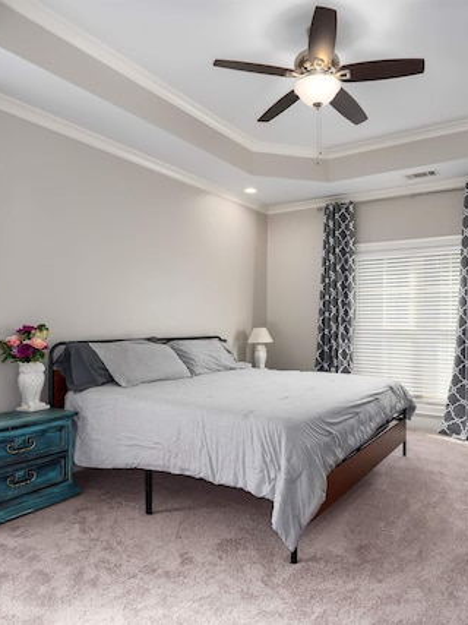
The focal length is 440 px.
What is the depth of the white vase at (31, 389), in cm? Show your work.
Endpoints: (28, 362), (33, 411)
Physical size ≈ 34.9 cm
Size in pixels = sqrt((33 - 28)^2 + (411 - 362)^2) = 49 px
Depth = focal length * physical size / size in pixels = 440 * 34.9 / 49 = 313.4 cm
